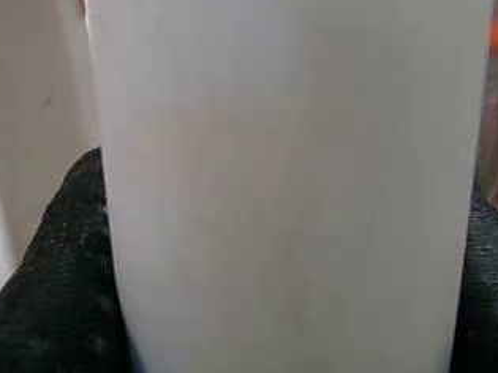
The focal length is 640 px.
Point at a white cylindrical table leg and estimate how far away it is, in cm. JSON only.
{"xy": [288, 117], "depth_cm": 5.3}
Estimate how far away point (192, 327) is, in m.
0.06
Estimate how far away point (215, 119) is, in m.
0.05
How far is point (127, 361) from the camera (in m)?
0.06
